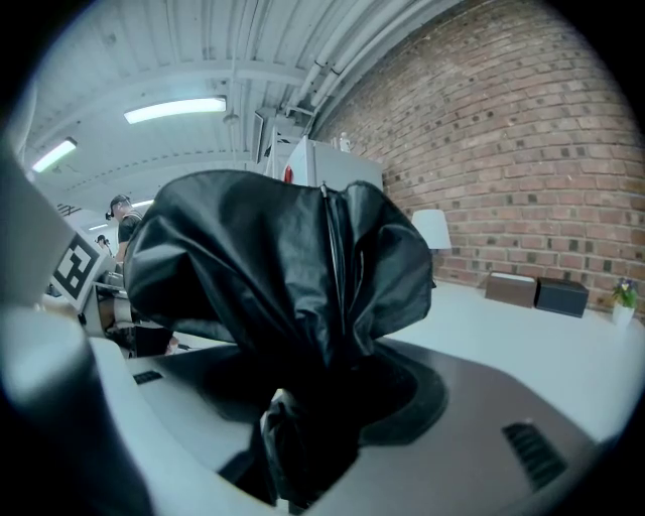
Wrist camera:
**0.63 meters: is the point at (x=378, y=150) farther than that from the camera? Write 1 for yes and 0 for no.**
1

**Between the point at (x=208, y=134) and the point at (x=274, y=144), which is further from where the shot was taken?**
point at (x=208, y=134)

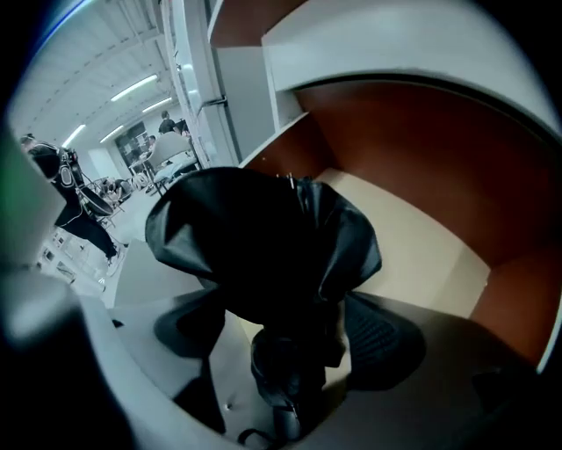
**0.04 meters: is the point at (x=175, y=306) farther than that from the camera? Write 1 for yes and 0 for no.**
1

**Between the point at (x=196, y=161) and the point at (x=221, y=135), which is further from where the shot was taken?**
point at (x=196, y=161)

